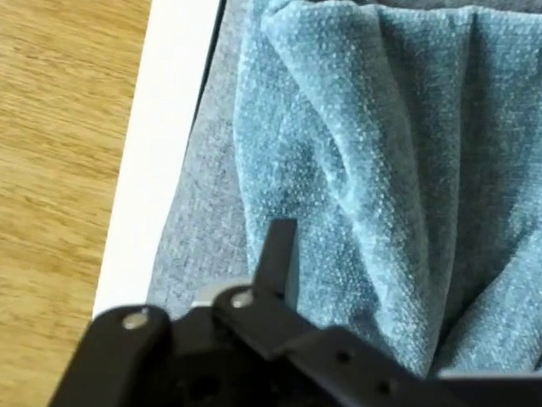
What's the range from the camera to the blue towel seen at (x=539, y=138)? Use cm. 28.5 centimeters
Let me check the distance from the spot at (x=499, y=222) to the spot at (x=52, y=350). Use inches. 31.8 inches
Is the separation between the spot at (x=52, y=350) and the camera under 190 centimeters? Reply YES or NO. YES
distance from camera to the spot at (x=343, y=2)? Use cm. 23.3 centimeters
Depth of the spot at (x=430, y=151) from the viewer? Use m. 0.276 meters
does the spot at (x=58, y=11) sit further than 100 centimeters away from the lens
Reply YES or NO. NO
